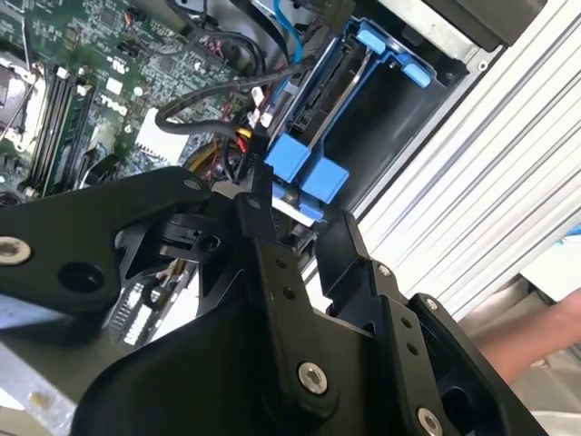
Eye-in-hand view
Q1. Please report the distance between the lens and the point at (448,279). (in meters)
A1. Depth: 0.462 meters.

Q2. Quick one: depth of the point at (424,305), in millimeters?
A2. The depth is 115 millimeters.

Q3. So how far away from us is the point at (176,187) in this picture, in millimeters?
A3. Approximately 106 millimeters.

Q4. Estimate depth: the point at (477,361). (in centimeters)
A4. Somewhere near 9.8 centimeters.

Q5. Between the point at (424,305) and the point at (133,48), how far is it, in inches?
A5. ~13.3 inches

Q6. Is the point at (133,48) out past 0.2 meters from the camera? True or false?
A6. True.

